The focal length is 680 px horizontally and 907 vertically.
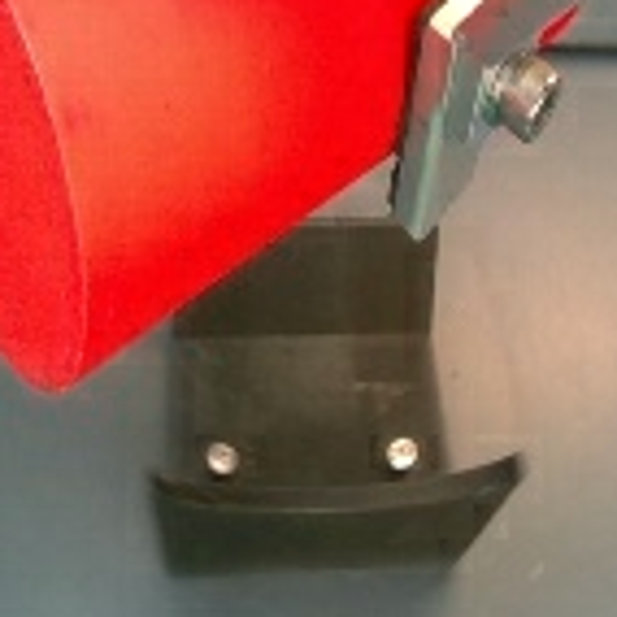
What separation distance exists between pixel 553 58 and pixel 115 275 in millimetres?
383

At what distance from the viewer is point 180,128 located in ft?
0.31

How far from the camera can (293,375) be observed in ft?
1.00

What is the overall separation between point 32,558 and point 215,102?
22.2 centimetres

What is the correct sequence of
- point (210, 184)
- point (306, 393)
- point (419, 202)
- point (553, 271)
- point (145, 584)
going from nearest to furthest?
point (210, 184) < point (419, 202) < point (145, 584) < point (306, 393) < point (553, 271)

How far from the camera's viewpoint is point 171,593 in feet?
0.90

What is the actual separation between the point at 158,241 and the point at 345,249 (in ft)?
0.70

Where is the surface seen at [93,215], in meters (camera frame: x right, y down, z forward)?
(-0.028, -0.009, 0.087)

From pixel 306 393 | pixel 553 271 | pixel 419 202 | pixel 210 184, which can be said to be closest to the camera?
pixel 210 184

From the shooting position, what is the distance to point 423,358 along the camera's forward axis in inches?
12.44

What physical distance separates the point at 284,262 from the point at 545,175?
0.534 feet

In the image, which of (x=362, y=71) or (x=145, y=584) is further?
(x=145, y=584)

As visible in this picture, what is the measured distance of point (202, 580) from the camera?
27.6 centimetres

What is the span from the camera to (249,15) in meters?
0.10

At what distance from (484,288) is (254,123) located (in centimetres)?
25.9

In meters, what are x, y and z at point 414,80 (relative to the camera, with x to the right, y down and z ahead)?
(0.020, -0.032, 0.124)

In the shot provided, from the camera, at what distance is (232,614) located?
273 millimetres

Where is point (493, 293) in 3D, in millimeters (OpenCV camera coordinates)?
(91, -6, 342)

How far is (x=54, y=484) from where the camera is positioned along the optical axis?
0.28 metres

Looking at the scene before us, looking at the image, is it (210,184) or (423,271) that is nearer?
(210,184)

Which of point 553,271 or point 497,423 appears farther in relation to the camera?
point 553,271

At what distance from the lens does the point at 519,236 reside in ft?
1.17
